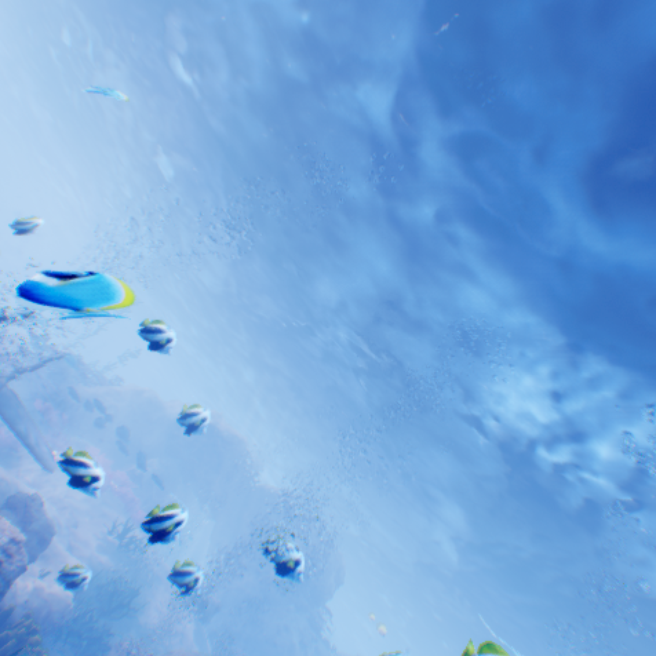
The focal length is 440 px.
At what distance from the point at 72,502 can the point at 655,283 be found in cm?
1973

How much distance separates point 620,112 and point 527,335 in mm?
5882

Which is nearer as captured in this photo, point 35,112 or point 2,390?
point 2,390

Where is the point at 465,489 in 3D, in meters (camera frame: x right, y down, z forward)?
(5.90, 6.89, 18.70)

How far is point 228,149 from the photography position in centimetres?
1857

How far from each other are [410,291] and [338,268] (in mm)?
3597

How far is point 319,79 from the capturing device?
494 inches

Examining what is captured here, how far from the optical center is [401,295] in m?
14.9

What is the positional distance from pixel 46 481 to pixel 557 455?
59.2ft

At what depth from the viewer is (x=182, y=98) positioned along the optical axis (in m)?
19.2

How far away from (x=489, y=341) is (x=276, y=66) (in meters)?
10.7

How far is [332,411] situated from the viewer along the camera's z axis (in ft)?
83.0

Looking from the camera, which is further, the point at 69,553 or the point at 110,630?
the point at 69,553

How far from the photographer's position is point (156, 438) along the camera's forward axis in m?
25.7

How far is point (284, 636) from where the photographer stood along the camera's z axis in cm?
2397

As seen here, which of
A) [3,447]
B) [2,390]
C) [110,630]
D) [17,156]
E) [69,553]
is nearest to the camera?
[2,390]

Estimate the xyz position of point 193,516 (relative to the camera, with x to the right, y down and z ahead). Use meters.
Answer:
(-10.59, 14.95, 36.28)

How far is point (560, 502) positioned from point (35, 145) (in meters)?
58.6

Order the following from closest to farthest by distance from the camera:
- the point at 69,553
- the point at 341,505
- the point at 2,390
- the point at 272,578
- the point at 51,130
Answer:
1. the point at 2,390
2. the point at 69,553
3. the point at 272,578
4. the point at 341,505
5. the point at 51,130

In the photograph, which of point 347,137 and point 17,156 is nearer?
point 347,137

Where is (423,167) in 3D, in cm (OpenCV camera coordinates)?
(255, -424, 1137)

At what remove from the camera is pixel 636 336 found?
9.41 meters

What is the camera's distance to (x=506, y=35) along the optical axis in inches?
323
